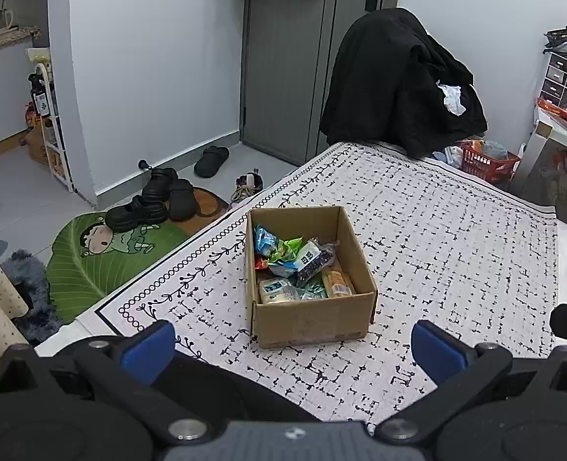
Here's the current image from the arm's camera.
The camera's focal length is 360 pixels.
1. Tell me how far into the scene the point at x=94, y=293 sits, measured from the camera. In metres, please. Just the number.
1.062
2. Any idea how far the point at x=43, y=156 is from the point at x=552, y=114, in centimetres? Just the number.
228.7
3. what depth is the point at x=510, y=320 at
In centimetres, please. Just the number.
49.4
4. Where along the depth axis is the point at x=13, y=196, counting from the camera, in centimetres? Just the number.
146.5
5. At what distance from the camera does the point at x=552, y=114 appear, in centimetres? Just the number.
78.1
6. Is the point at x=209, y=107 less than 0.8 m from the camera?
no
